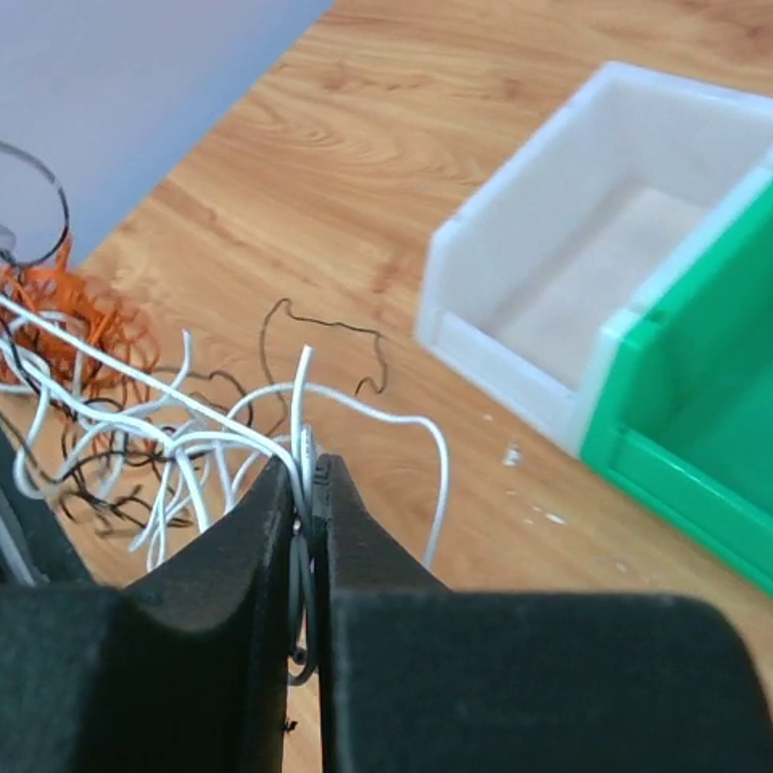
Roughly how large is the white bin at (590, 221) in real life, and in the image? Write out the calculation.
Actual size ≈ 18.5 cm
Edges: (476, 384), (700, 83)
Apparent size = √((700 - 476)² + (384 - 83)²) = 375 px
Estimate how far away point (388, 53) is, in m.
0.621
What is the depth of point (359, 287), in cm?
48.7
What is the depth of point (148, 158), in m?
0.713
